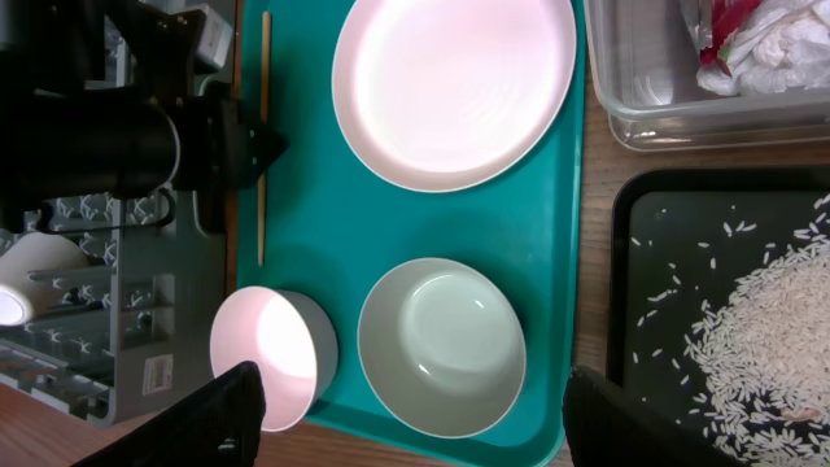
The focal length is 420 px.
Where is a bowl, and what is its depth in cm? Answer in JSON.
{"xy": [438, 330], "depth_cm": 32.1}
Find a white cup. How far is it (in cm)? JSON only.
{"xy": [44, 252], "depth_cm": 45.7}
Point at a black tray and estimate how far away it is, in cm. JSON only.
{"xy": [773, 195], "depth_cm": 23.7}
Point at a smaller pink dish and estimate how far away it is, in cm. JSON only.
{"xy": [272, 331], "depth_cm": 38.7}
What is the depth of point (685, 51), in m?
0.26
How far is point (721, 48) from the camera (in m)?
0.20
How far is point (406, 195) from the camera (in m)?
0.34
